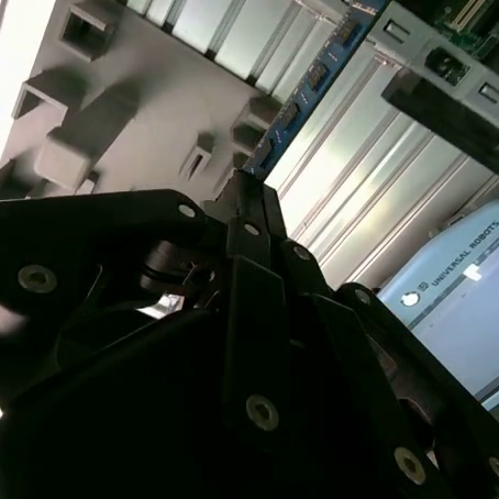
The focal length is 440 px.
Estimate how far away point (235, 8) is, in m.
0.33
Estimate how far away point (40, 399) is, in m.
0.06
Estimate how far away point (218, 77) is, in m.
0.36
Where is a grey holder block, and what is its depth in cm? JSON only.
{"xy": [91, 20], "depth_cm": 30.6}
